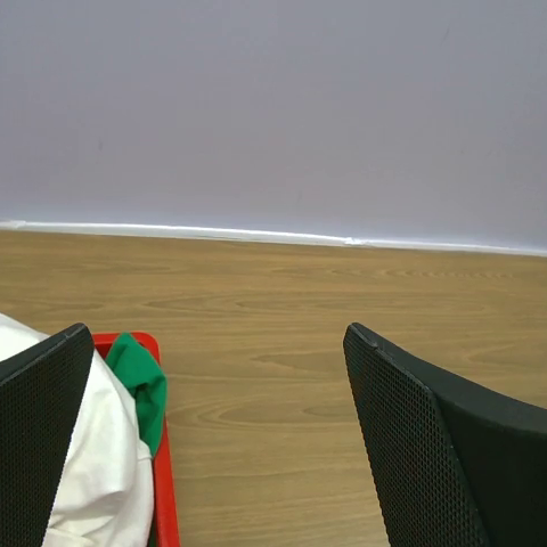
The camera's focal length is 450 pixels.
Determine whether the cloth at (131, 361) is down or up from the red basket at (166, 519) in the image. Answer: up
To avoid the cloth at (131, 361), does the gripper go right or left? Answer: right
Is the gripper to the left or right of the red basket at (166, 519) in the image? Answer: right
